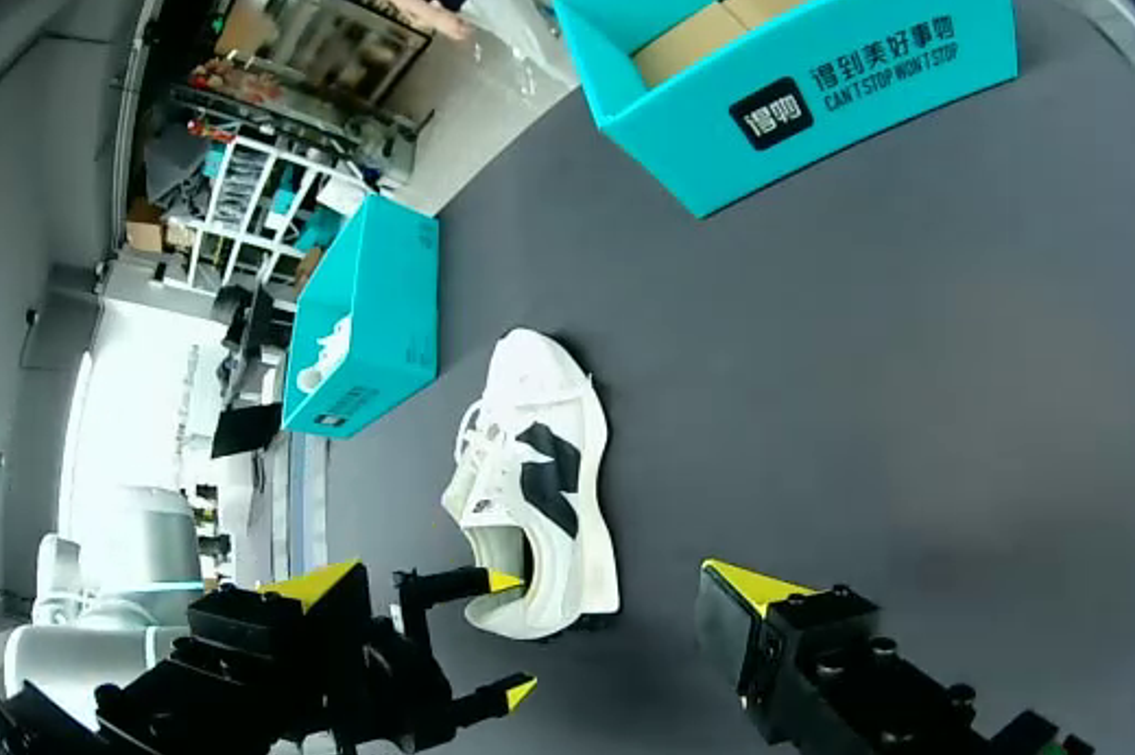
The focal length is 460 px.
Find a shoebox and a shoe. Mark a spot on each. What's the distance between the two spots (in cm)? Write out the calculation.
Shoebox: pixel (378, 278), depth ~ 61.7 cm
Shoe: pixel (529, 448), depth ~ 37.5 cm
Difference in the image plane ~ 31.0 cm
Depth difference = 61.7 - 37.5 = 24.2 cm
Distance = sqrt(difference in the image plane**2 + depth difference**2) = sqrt(31.0**2 + 24.2**2) = 39.3 cm
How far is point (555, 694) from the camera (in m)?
0.391
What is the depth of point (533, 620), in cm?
32.6
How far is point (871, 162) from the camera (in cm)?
25.0
